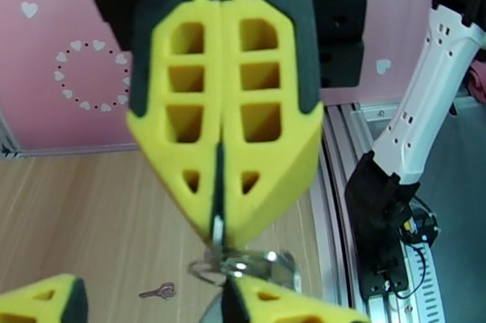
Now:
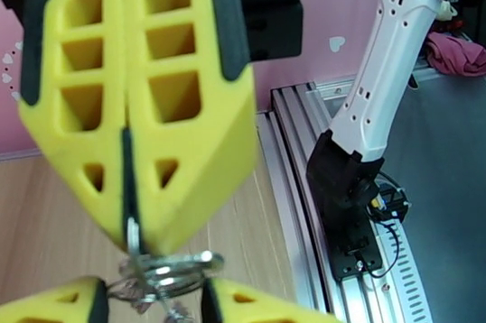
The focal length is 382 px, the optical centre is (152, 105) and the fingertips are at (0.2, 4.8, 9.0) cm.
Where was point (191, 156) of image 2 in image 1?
[269, 170]
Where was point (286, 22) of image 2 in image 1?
[349, 57]
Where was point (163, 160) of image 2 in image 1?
[247, 171]
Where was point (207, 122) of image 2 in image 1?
[284, 144]
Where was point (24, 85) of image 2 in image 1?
[134, 99]
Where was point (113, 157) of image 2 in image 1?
[208, 166]
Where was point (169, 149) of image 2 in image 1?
[253, 163]
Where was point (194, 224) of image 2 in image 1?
[264, 224]
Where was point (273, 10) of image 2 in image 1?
[338, 46]
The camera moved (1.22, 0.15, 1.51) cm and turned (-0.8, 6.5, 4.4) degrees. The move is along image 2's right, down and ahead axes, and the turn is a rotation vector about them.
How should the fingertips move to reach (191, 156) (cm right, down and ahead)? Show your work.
In image 1: (269, 170)
Lens distortion: too large to triangulate
Depth ≈ 7.1 cm
Right of the camera = (x - centre x) × depth / focal length = (191 - 152) × 7.1 / 382 = 0.7 cm
Down from the camera = (y - centre y) × depth / focal length = (156 - 105) × 7.1 / 382 = 0.9 cm
From the fingertips = (right, down, depth) - fingertips = (0.7, 0.9, 7.1) - (0.2, 4.8, 9.0) = (0.5, -3.9, -1.9) cm
Between the fingers? no
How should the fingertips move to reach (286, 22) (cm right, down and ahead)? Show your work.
In image 1: (349, 57)
Lens distortion: too large to triangulate
Depth ≈ 12.7 cm
Right of the camera ≈ 4.8 cm
Down from the camera ≈ -3.0 cm
From the fingertips = (right, down, depth) - fingertips = (4.8, -3.0, 12.7) - (0.2, 4.8, 9.0) = (4.6, -7.8, 3.7) cm
Between the fingers? no
